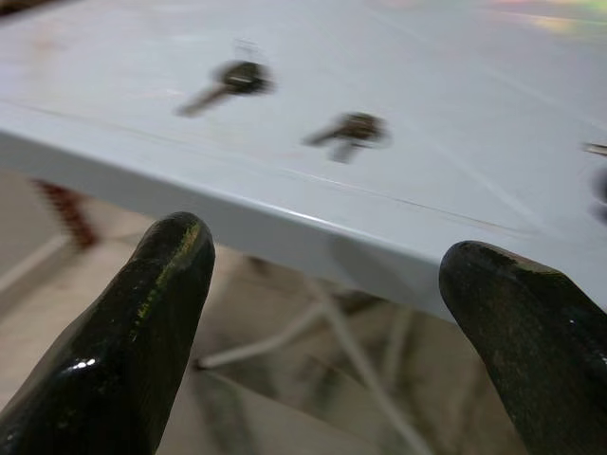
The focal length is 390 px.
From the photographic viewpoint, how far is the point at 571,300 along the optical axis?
68 millimetres

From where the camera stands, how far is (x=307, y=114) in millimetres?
263

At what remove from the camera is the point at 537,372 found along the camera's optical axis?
67 mm

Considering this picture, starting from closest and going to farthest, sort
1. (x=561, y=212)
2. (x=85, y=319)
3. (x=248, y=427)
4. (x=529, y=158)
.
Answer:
(x=85, y=319)
(x=561, y=212)
(x=529, y=158)
(x=248, y=427)

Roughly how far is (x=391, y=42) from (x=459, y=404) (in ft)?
2.500

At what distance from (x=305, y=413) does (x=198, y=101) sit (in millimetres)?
741

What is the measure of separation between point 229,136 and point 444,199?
0.446ft

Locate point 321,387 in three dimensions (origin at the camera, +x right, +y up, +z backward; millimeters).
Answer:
(33, -360, -853)

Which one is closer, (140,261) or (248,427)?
(140,261)

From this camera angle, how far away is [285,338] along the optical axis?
2.976 ft

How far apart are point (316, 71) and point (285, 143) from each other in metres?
0.107

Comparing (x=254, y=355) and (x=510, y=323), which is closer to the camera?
(x=510, y=323)

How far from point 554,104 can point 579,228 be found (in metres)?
0.130

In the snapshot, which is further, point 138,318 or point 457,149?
point 457,149

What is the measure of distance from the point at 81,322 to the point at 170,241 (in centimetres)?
2.4

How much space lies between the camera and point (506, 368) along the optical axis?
76 mm

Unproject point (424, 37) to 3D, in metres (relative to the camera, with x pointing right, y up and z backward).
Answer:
(0.112, 0.179, -0.369)

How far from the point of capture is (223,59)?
331 mm

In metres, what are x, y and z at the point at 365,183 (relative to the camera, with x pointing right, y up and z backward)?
(0.032, 0.022, -0.210)

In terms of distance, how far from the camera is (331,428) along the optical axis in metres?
0.809

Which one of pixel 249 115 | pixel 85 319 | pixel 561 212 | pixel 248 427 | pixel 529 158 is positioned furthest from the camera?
pixel 248 427

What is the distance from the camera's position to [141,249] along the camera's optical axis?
0.079 m

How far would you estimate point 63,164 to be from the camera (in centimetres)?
25.3
